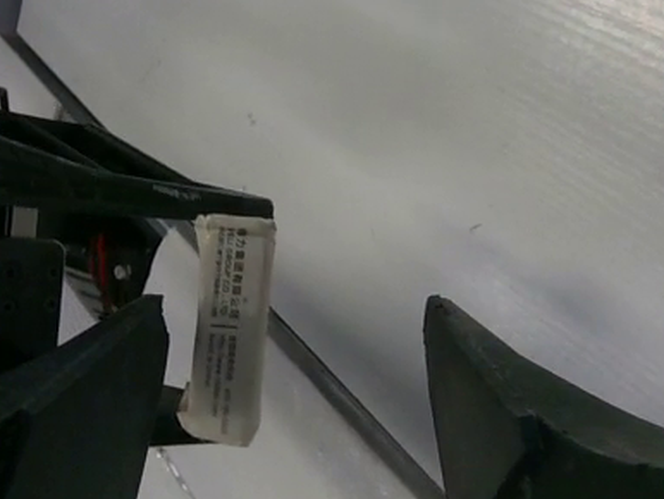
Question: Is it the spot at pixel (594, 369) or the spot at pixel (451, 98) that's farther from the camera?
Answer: the spot at pixel (451, 98)

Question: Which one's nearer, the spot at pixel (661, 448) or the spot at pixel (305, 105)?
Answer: the spot at pixel (661, 448)

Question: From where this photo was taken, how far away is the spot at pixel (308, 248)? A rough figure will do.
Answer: 0.36 meters

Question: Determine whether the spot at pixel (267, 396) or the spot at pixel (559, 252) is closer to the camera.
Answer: the spot at pixel (559, 252)

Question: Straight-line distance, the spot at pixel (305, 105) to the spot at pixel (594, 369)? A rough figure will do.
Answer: 0.20 meters

